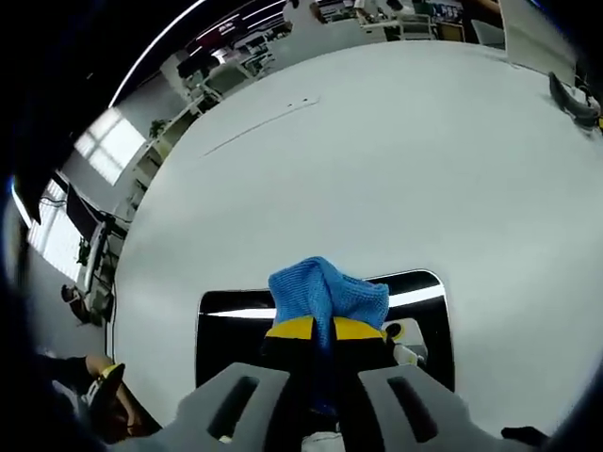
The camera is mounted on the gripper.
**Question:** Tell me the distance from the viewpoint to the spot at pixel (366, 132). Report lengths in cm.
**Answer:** 22.3 cm.

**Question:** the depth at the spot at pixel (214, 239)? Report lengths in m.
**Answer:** 0.228 m.

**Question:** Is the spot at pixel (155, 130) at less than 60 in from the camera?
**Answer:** Nope.

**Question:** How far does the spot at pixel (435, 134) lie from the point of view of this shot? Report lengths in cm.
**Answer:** 18.2 cm.

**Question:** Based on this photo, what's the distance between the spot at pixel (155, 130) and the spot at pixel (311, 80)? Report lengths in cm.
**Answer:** 427.8 cm.

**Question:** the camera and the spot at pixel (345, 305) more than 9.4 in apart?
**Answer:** Nope.

